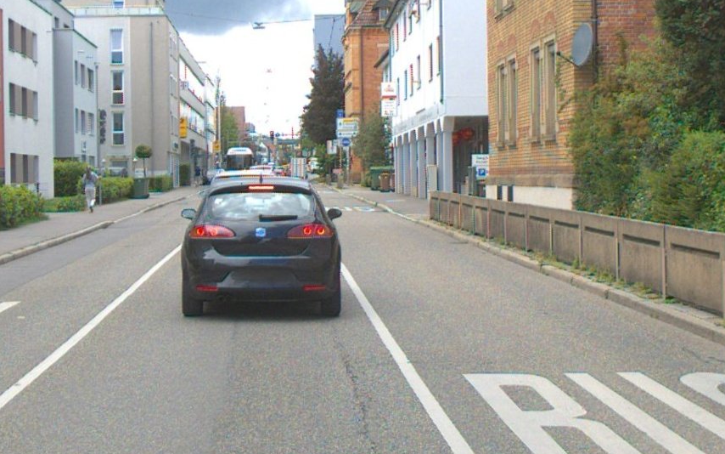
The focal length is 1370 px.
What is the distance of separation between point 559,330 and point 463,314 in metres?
1.64

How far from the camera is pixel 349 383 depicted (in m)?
10.2

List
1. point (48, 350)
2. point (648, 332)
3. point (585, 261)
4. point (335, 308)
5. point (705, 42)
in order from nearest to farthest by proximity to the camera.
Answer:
1. point (48, 350)
2. point (648, 332)
3. point (335, 308)
4. point (585, 261)
5. point (705, 42)

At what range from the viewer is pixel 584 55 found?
90.2 feet

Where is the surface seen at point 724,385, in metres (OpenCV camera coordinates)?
(2.67, 1.11, 10.32)

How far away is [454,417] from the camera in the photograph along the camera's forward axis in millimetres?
8887

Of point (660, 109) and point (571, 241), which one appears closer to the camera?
point (571, 241)

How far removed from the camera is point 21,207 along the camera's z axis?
36768mm

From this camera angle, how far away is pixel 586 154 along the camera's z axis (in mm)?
26884

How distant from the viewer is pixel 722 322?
13.2 meters

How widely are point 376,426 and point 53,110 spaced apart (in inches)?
2618

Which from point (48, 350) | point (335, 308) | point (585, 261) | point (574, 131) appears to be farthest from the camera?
point (574, 131)

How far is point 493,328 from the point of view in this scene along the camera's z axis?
44.9 ft

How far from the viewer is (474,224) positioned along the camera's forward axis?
30972 millimetres

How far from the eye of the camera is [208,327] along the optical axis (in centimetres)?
1362

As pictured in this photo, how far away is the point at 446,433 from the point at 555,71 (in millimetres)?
23177

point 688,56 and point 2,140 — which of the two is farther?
point 2,140

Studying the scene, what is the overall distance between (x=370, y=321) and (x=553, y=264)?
6.95 meters

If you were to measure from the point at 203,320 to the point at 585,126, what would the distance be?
14513mm

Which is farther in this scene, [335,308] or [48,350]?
[335,308]

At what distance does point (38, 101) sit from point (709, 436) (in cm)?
6325

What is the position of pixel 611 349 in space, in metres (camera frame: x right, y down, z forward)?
(2.19, 1.02, 12.21)

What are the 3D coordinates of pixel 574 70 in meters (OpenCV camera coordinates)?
(4.34, -3.06, 28.27)
